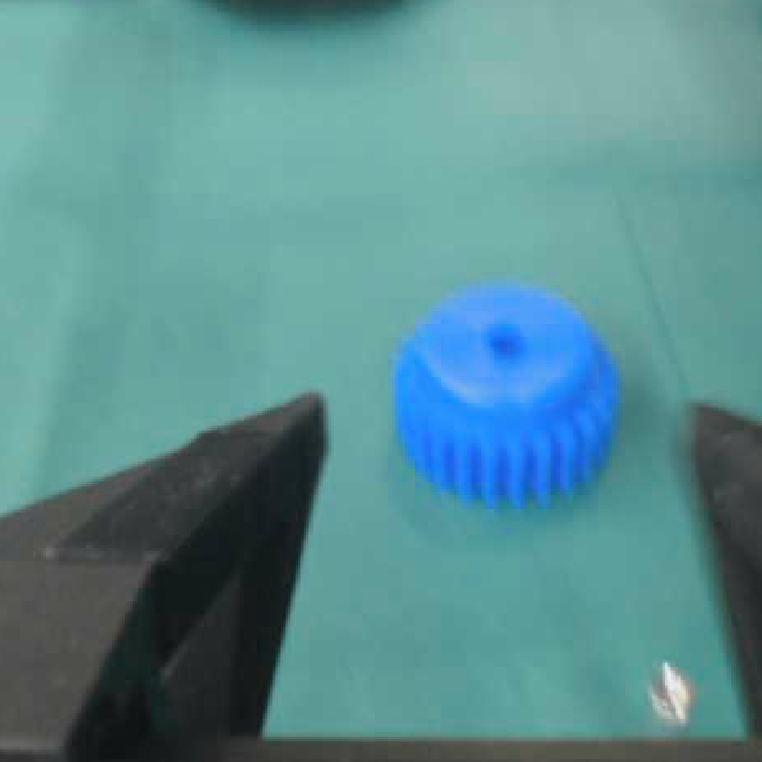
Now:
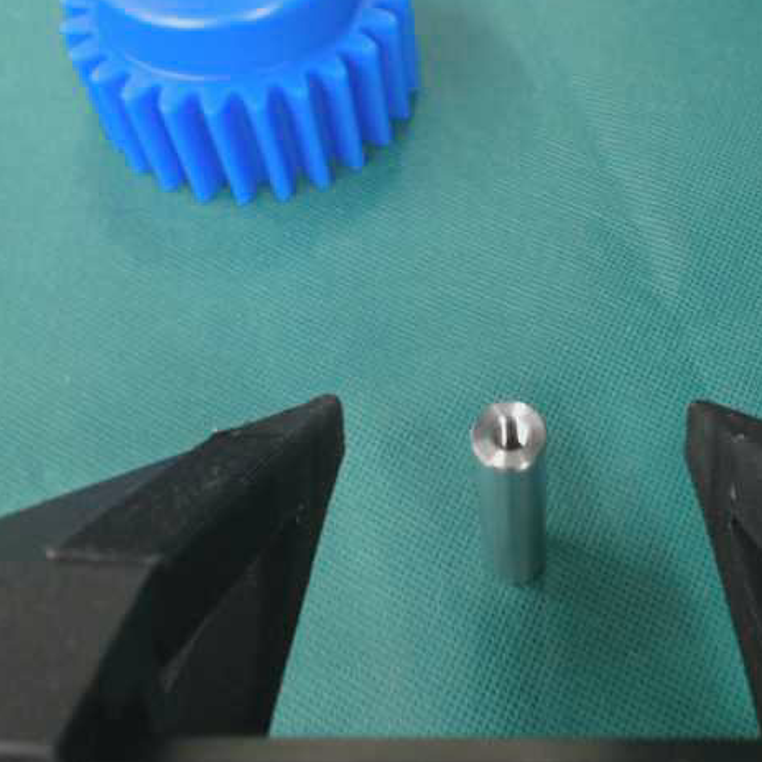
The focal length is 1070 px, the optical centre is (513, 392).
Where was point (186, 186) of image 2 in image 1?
[454, 490]
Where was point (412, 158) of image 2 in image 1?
[603, 492]
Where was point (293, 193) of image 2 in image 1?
[522, 505]
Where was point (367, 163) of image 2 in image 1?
[576, 493]
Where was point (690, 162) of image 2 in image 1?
out of view
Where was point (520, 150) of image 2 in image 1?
[678, 497]
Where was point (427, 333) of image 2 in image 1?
[605, 617]
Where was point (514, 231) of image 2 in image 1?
[669, 554]
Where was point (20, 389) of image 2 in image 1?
[334, 614]
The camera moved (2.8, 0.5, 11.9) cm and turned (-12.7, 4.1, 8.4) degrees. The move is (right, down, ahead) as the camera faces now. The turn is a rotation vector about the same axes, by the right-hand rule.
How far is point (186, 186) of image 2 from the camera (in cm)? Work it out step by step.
In image 1: (454, 490)
Lens distortion: small
Without the rotation = (454, 490) rotated by (12.7, -4.1, -8.4) degrees = (374, 266)
Disparity in x = 374 - 186 = 188 px
Pixels from centre = 374 - 513 = -139 px
Depth = (focal length · move right - pixels from centre · move ahead) / disparity = (1070 · 2.8 - (-139) · 11.9) / 188 = (2996 - (-1654.1)) / 188 = 4650.1 / 188 = 24.7 cm
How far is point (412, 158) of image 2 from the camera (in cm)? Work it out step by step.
In image 1: (603, 492)
Lens distortion: small
Without the rotation = (603, 492) rotated by (12.7, -4.1, -8.4) degrees = (523, 246)
Disparity in x = 523 - 412 = 111 px
Pixels from centre = 523 - 513 = 10 px
Depth = (focal length · move right - pixels from centre · move ahead) / disparity = (1070 · 2.8 - 10 · 11.9) / 111 = (2996 - 119) / 111 = 2877 / 111 = 25.9 cm
